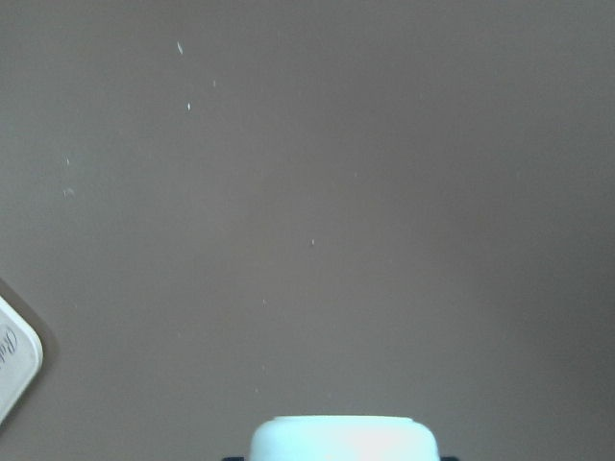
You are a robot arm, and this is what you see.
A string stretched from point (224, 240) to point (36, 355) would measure 26.6 cm.
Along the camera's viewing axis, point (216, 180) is 36.1 cm out.
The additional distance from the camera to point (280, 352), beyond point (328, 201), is 5.9 cm.
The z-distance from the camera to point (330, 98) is 31.7 cm.
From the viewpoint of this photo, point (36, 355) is 47.1 cm away.
